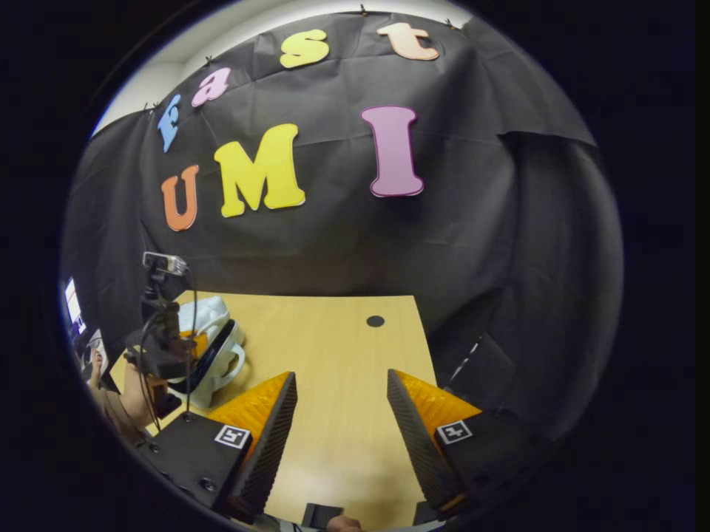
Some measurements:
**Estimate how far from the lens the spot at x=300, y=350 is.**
approximately 59.1cm

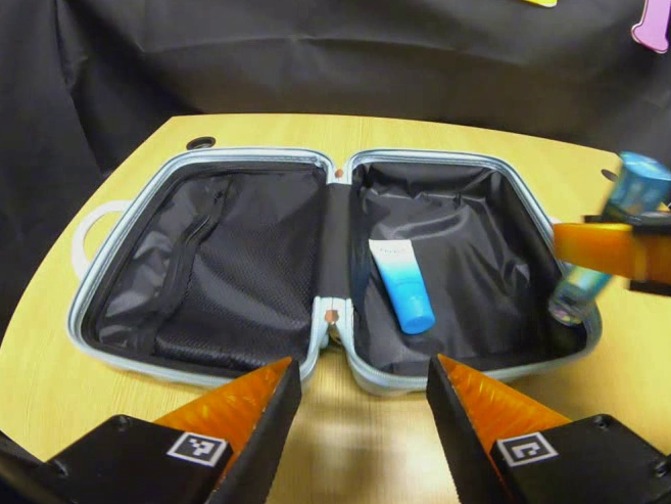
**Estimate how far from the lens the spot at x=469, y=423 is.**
approximately 8.6cm

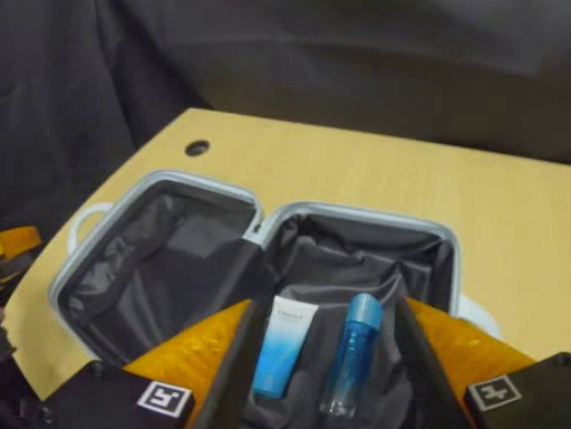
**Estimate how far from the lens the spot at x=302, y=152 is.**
approximately 63.7cm

